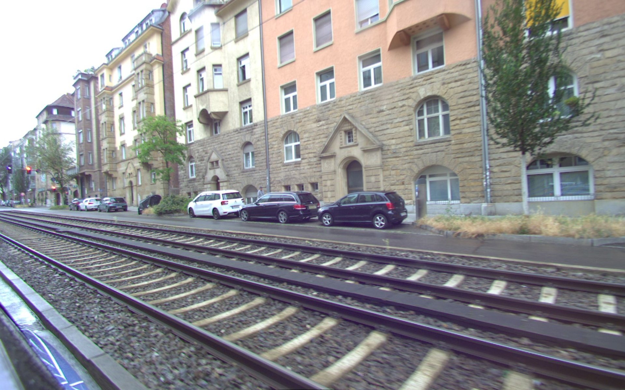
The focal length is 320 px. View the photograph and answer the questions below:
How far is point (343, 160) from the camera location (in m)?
18.8

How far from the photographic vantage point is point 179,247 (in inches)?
377

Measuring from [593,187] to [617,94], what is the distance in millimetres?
3235

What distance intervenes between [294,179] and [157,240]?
1174 centimetres

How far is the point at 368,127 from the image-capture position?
17.6 metres

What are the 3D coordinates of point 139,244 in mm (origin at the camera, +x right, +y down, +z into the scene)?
(-4945, 1459, 9533)

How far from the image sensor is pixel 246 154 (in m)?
25.5

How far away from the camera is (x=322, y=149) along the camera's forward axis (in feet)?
63.3

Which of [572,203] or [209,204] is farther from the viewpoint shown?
[209,204]

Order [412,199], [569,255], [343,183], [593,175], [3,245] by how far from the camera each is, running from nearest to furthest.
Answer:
[569,255], [3,245], [593,175], [412,199], [343,183]

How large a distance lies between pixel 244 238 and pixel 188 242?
220cm

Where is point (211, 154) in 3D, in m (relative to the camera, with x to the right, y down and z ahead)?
(-8.04, -3.23, 27.26)

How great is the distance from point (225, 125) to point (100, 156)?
31.1 meters

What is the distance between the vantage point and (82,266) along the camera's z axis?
7.63 meters

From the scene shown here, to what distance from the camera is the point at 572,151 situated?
40.6 feet

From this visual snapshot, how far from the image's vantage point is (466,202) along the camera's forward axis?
14492mm

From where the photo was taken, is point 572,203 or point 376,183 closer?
point 572,203

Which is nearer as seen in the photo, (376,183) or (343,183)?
(376,183)

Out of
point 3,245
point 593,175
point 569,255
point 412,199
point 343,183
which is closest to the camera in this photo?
point 569,255

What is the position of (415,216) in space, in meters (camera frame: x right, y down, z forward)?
(4.91, 1.01, 14.83)

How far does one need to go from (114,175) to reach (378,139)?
124 feet

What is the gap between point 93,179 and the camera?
1888 inches

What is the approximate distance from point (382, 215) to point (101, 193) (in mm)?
47369
